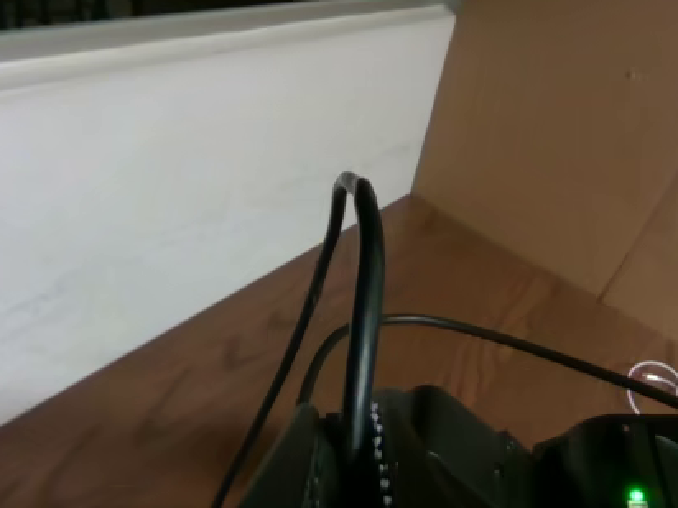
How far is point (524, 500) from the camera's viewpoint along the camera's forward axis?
237 millimetres

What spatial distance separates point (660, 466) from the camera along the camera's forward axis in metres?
0.22

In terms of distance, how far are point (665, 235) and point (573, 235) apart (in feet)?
0.46

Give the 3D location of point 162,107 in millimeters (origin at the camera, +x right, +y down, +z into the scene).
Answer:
(-172, -143, 522)

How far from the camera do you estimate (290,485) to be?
0.214 feet

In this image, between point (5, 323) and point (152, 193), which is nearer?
point (5, 323)

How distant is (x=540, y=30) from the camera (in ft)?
2.65

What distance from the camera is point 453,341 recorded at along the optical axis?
2.562 feet

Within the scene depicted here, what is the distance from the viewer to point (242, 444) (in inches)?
23.41

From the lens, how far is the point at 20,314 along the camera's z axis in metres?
0.52

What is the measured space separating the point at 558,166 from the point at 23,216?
76.6 centimetres

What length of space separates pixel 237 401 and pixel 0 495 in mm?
243

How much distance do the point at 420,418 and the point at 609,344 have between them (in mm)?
726

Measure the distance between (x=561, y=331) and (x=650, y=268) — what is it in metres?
0.18

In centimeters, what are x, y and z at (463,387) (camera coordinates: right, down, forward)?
(16.6, 17.8, 71.4)

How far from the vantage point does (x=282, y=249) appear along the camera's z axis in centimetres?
82.5

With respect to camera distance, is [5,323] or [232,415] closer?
[5,323]

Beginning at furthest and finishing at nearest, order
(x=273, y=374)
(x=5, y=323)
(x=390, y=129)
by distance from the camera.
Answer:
(x=390, y=129) > (x=273, y=374) > (x=5, y=323)

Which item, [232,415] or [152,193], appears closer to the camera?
[152,193]

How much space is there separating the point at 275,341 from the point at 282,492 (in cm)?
66.9

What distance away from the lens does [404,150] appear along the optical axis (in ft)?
3.23

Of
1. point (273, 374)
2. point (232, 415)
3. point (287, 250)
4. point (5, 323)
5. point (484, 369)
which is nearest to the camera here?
point (5, 323)

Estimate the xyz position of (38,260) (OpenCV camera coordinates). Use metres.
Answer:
(-0.280, 0.006, 0.501)
